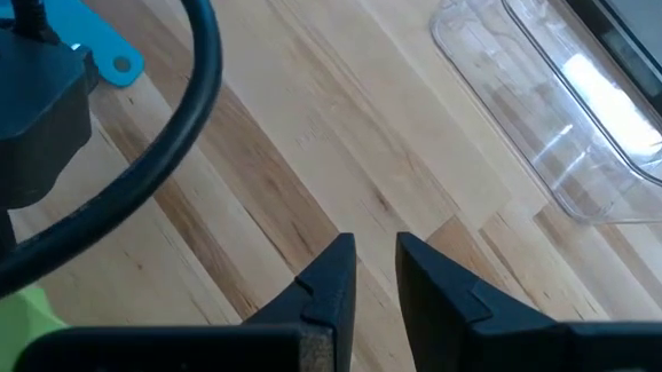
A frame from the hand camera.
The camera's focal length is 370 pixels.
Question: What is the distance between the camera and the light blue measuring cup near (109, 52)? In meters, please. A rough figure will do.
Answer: It's roughly 0.26 m from the lens.

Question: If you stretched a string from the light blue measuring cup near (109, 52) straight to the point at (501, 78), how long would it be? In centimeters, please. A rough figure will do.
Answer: Estimated: 31 cm.

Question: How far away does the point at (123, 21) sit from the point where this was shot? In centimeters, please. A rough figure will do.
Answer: It's 28 cm away.

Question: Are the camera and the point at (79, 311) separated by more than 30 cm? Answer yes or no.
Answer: no

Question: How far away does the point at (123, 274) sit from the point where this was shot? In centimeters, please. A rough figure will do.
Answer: The camera is 24 cm from the point at (123, 274).

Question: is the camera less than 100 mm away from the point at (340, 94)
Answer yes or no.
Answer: no

